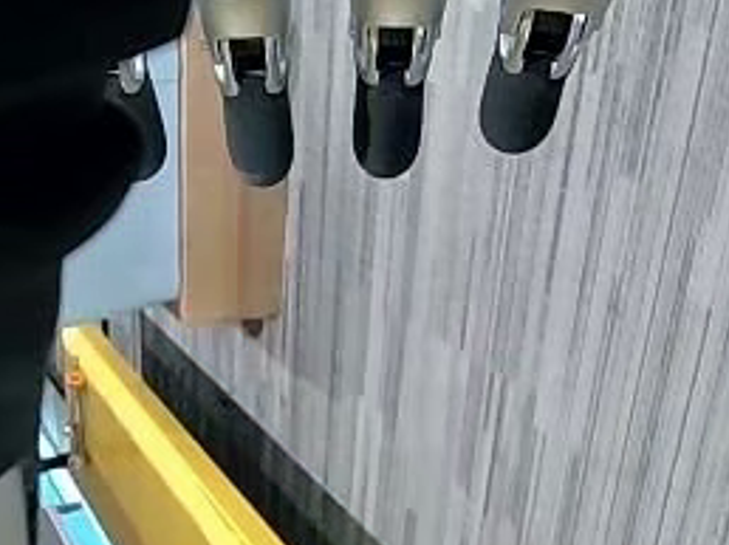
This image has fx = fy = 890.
If I'm looking through this camera, how far away is point (518, 292), in cm? No need to be exact. Answer: Estimated at 83 cm.
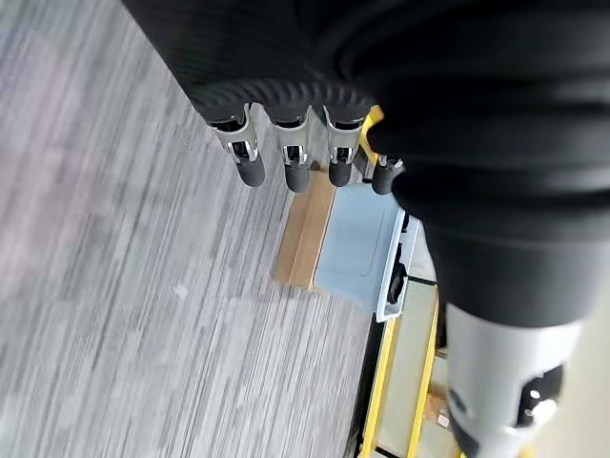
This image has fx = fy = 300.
If I'm looking through this camera, how far away is point (516, 410), in cm? No need to be exact. Answer: Estimated at 6 cm.
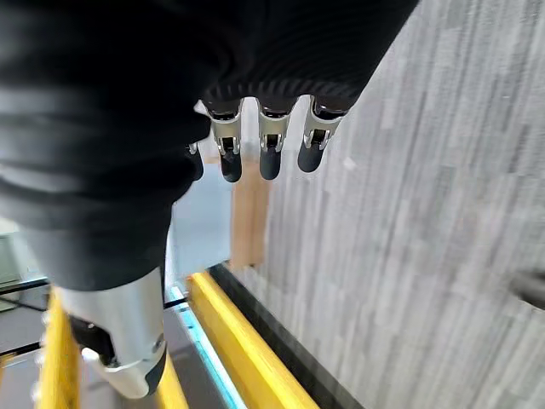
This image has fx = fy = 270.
If I'm looking through this camera, how far away is point (455, 377), in cm? No need to be exact. Answer: Estimated at 57 cm.
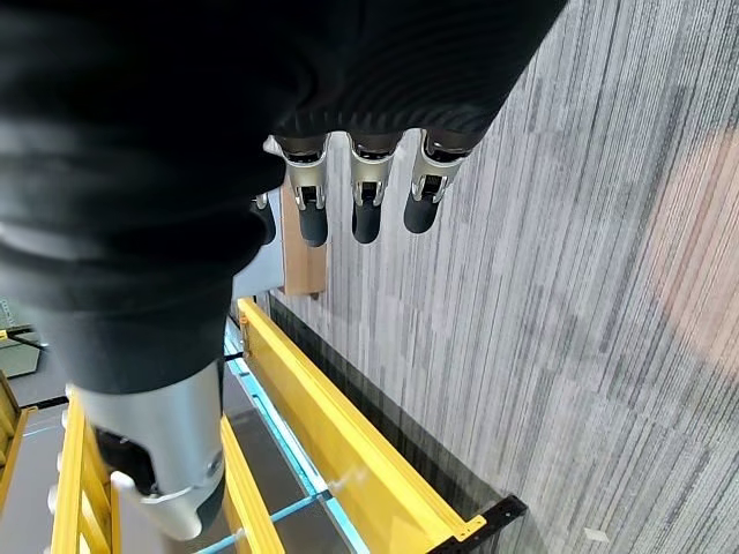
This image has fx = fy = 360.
If I'm looking through this camera, how far away is point (184, 390), in cm? No need to be exact. Answer: Estimated at 7 cm.
